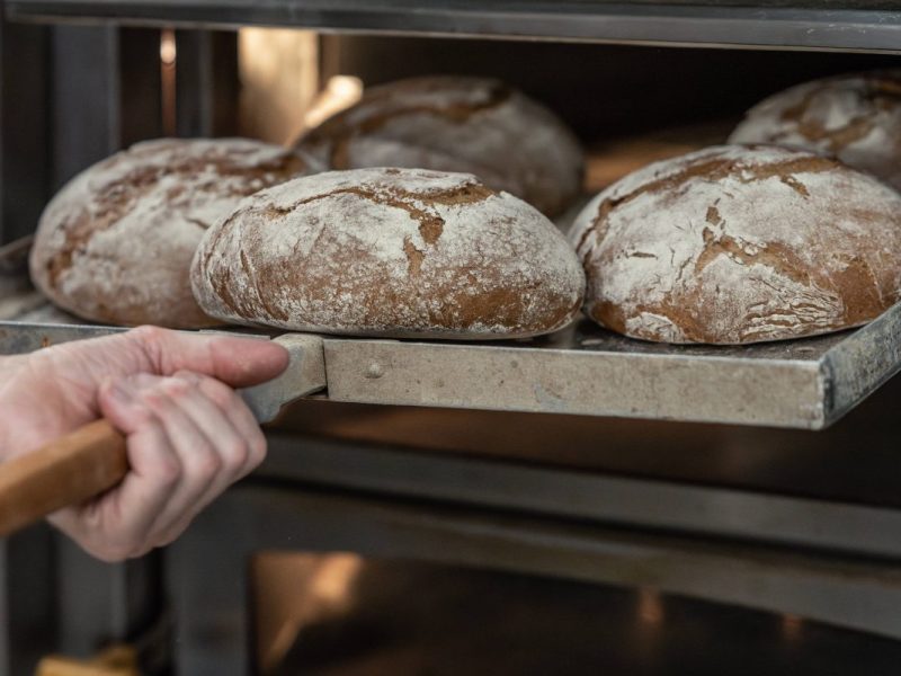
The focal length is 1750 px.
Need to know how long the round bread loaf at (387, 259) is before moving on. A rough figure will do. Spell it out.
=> Twenty-four centimetres
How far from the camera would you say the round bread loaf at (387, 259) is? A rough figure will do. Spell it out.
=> One hundred eight centimetres
